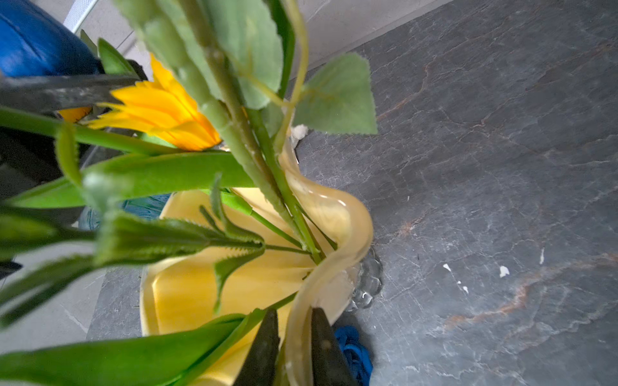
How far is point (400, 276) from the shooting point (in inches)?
10.41

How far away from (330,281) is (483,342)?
234mm

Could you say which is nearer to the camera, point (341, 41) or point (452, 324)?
point (452, 324)

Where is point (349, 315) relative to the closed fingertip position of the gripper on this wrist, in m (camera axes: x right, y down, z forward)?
(0.066, 0.097, 0.183)

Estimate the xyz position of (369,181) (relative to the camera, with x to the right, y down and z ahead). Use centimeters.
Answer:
(10.7, -1.6, 32.0)

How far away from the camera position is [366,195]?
316 mm

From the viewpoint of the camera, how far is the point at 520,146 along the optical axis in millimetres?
244

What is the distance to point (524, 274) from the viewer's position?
0.213 m

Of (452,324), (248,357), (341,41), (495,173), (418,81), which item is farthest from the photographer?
(341,41)

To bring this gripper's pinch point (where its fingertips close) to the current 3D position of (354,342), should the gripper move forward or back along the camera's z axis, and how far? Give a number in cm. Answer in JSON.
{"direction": "forward", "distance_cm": 15.5}

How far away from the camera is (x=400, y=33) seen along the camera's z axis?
371 mm

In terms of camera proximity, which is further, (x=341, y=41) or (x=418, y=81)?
(x=341, y=41)

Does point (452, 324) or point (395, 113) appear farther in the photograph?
point (395, 113)

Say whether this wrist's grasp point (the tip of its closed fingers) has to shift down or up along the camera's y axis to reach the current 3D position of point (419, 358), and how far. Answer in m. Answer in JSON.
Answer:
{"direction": "down", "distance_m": 0.116}

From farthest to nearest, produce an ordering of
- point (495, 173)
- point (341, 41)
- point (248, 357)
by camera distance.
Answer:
point (341, 41), point (495, 173), point (248, 357)

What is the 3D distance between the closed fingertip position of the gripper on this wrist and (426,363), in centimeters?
22.4

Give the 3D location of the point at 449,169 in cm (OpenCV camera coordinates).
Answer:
(19.2, -2.9, 27.3)

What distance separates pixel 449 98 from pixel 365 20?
213 mm

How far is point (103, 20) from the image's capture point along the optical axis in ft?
1.384

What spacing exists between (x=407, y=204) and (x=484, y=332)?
0.465 feet

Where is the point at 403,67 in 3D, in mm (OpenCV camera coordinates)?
(172, -191, 349)

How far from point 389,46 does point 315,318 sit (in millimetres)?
435

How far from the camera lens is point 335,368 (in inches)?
2.40

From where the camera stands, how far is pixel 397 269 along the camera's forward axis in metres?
0.268

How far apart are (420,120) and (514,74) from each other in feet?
0.360

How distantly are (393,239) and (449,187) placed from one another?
0.294ft

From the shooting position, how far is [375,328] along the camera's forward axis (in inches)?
10.25
